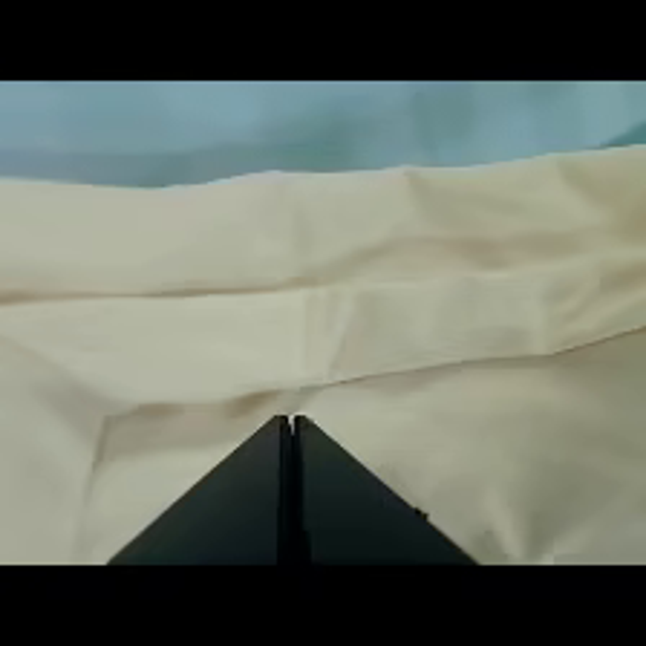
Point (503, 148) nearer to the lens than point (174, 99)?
No
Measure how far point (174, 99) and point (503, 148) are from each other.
18.4 centimetres
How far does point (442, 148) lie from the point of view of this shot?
34.3 centimetres
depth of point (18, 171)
23.9 centimetres
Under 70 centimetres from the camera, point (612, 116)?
Yes
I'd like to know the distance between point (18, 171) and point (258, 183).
9.5 centimetres
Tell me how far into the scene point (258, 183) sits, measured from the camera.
29.0 centimetres
